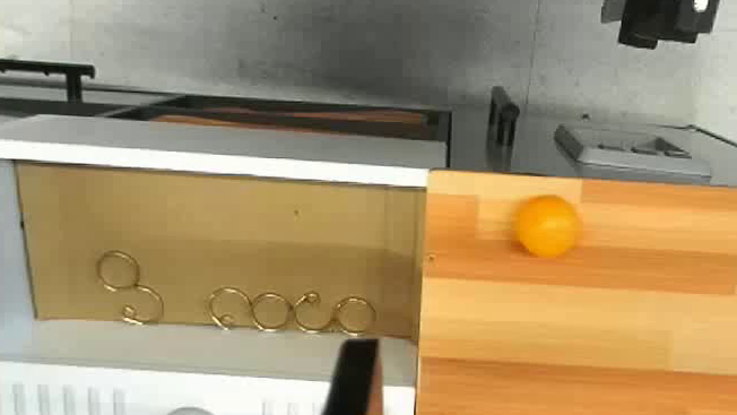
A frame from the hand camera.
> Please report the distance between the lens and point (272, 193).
Looks like 27.0 inches.
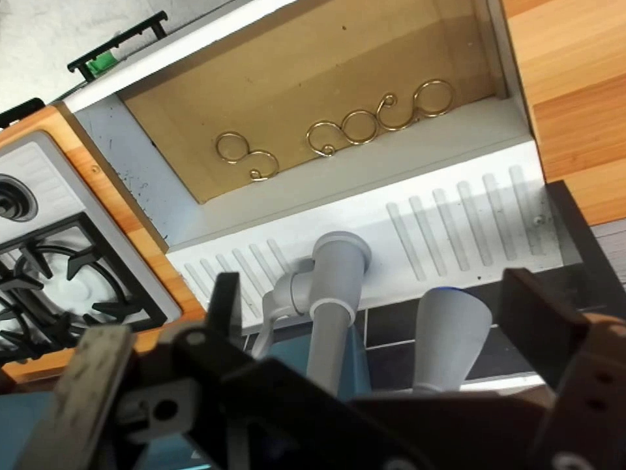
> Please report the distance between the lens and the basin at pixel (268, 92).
Looks like 17.9 inches.
